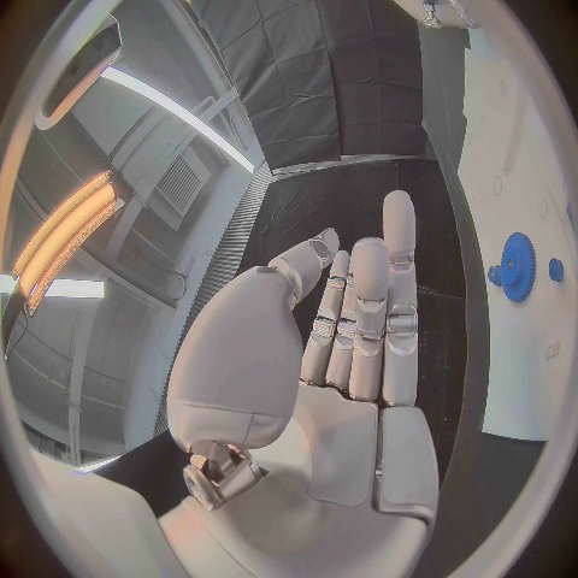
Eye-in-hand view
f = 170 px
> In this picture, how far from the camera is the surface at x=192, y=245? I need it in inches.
64.3
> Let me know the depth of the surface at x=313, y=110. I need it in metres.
0.882
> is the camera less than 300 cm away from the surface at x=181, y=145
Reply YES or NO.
YES
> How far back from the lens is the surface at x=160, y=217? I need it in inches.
54.1
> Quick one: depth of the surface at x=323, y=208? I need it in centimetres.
99.2
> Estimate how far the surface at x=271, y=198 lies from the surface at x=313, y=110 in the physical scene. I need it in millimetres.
648
